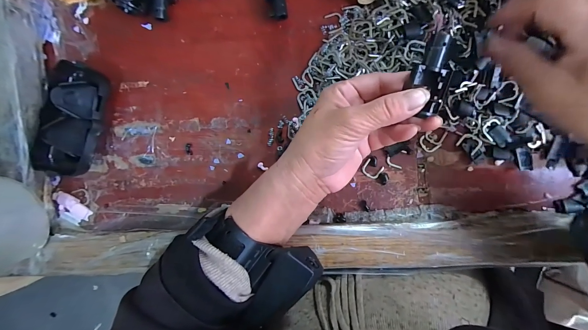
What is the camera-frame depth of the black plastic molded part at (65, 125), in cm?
26.9
